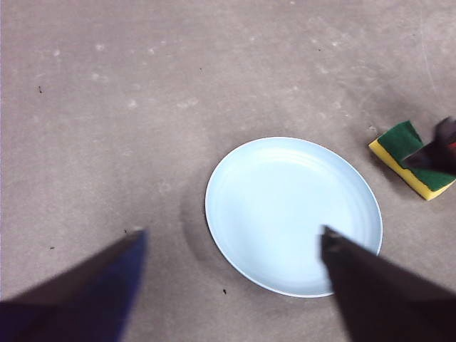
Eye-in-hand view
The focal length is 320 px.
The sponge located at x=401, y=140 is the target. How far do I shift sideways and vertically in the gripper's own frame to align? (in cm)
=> The in-plane displacement from the gripper axis to the sponge located at x=401, y=140 amounts to 21.8 cm right and 3.9 cm down.
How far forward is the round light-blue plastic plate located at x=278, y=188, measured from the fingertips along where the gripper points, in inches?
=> The fingertips would come level with the round light-blue plastic plate located at x=278, y=188 after a forward move of 9.9 in.
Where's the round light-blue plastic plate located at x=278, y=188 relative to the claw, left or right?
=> With the gripper as reference, the round light-blue plastic plate located at x=278, y=188 sits to the right.
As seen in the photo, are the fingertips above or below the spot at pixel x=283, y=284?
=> The fingertips appear above the spot at pixel x=283, y=284 in the photo.
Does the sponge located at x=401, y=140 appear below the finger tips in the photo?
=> No.
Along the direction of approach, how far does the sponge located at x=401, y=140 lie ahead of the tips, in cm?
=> To be level with the sponge located at x=401, y=140, the gripper must still advance 29.5 cm.
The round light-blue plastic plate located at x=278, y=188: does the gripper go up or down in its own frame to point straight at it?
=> For pointing at the round light-blue plastic plate located at x=278, y=188, the required vertical shift in the gripper's frame is down.
